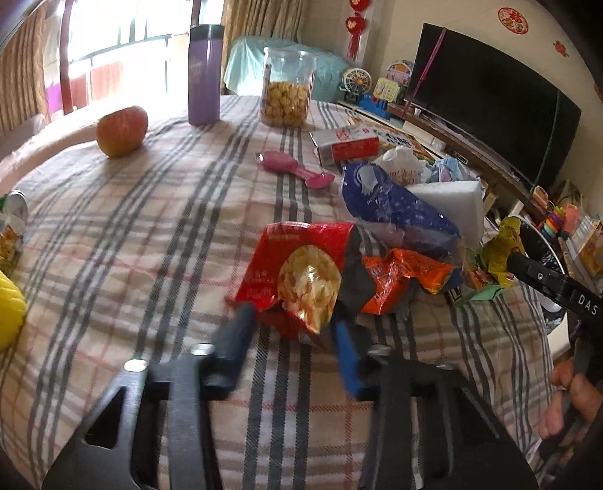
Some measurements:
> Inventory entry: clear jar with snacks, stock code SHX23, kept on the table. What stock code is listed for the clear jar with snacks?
The stock code listed for the jar is SHX23.
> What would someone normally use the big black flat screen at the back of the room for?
Watching TV shows or videos
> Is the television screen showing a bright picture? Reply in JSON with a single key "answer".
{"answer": "no"}
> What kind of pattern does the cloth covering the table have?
The cloth has a plaid pattern of dark and reddish stripes on a pale background.
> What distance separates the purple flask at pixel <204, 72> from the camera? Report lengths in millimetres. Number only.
291
